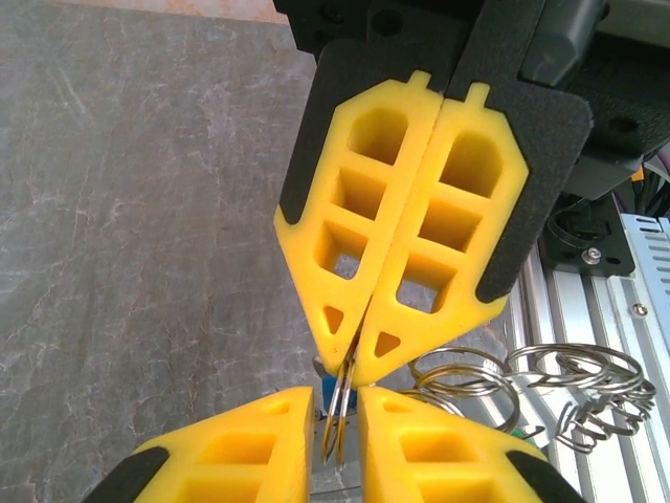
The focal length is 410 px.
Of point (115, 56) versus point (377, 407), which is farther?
point (115, 56)

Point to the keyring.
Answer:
(337, 424)

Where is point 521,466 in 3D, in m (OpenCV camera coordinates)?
(0.028, 0.031, 0.059)

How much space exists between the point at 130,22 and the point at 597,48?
62.8 centimetres

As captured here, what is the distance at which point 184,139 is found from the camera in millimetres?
416

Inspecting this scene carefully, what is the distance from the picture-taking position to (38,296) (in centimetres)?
30.9

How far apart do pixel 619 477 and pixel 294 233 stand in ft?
0.913

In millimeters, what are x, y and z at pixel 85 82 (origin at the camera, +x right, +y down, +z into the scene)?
(-283, -197, 472)

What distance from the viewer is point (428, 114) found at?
0.077m

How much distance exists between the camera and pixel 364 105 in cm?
8.1

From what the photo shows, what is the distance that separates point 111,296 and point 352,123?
0.955 feet

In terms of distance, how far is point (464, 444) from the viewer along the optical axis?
68mm

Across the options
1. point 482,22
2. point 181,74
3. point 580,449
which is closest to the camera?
point 482,22

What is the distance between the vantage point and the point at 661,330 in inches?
11.82

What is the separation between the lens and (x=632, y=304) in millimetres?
312

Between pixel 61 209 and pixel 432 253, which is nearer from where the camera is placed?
pixel 432 253

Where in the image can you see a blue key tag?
(334, 390)

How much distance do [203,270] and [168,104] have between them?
230mm

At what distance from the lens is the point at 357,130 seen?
0.276 ft
